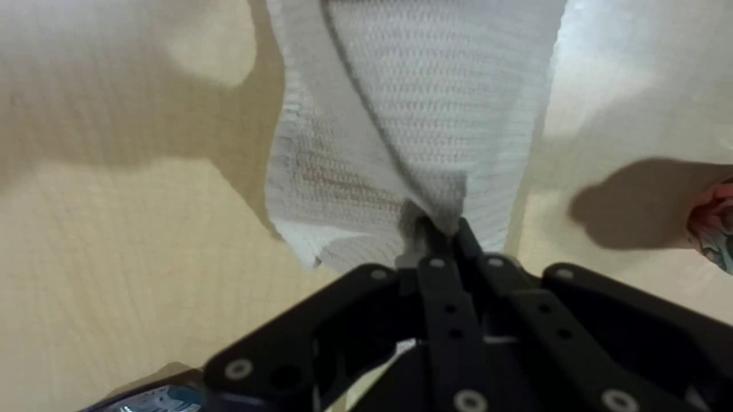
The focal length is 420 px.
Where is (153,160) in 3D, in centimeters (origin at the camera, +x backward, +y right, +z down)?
(-23.7, -12.1, -2.7)

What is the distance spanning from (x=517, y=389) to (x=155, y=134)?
0.22m

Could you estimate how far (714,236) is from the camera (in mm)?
257

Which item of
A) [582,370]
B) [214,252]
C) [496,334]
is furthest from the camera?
[214,252]

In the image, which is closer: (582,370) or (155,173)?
(582,370)

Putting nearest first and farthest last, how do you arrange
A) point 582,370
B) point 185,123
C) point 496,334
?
1. point 582,370
2. point 496,334
3. point 185,123

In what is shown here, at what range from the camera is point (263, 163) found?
244mm

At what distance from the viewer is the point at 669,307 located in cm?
10.5

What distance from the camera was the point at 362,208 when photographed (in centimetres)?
17.2

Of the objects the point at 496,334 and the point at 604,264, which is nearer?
the point at 496,334

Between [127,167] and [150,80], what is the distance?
53mm

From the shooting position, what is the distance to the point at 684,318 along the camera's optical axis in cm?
10.1

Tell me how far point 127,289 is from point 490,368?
26.9cm

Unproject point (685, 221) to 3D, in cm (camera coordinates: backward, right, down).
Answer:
(-29.0, 21.9, 0.9)

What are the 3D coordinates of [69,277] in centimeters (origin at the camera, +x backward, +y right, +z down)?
(-26.7, -18.9, 4.5)

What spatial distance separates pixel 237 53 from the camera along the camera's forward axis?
21.5 cm

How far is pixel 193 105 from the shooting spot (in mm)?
225

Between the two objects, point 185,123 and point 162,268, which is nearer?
point 185,123

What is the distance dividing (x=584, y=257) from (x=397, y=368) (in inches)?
10.10

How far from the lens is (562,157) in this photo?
26.0 centimetres

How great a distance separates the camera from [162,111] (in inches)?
8.86

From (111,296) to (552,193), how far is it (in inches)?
11.65

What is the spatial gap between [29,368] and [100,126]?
0.20 m
